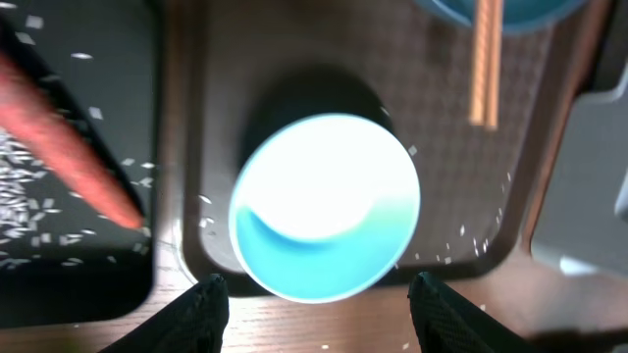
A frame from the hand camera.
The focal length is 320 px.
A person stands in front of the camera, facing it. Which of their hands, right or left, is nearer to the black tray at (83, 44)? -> right
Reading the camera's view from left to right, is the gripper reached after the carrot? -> yes
